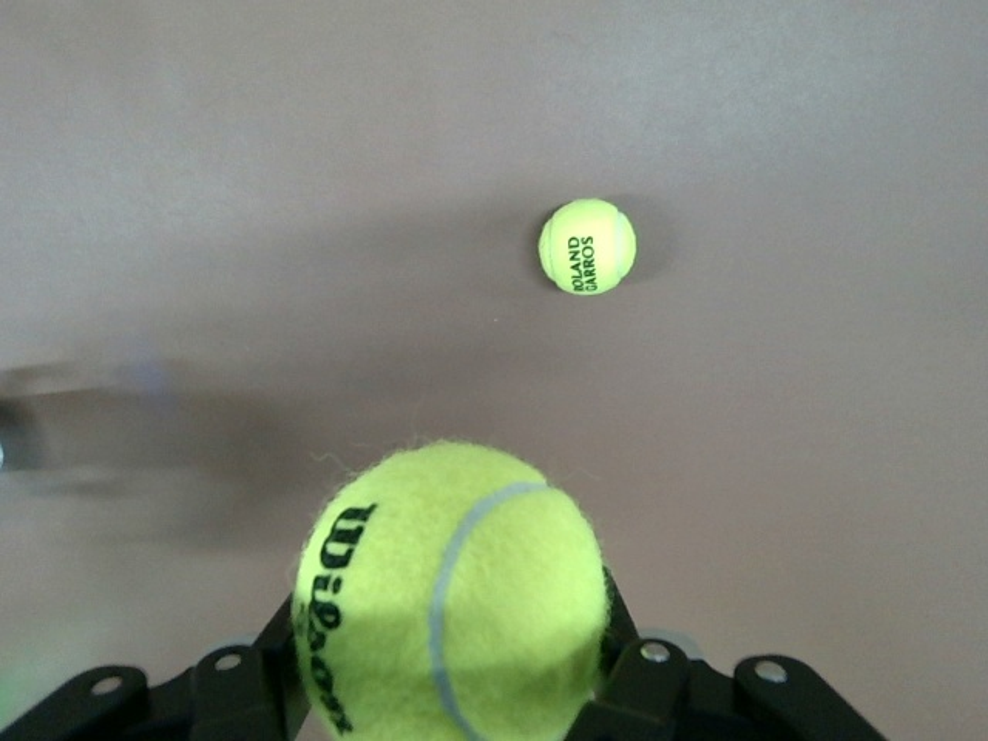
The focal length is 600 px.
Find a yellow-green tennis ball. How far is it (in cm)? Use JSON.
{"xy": [451, 601], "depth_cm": 11.0}
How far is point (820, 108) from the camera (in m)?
0.410
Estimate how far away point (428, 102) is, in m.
0.444
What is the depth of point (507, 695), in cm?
10.9
